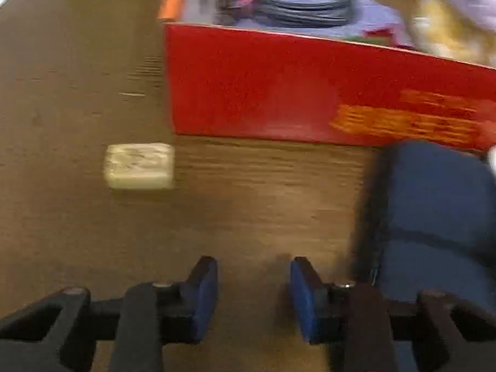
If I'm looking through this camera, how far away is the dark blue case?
About 17.7cm
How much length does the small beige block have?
About 3.5cm
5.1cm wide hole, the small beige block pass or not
Yes
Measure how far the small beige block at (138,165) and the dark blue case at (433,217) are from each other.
About 14.2cm
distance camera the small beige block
About 19.2cm
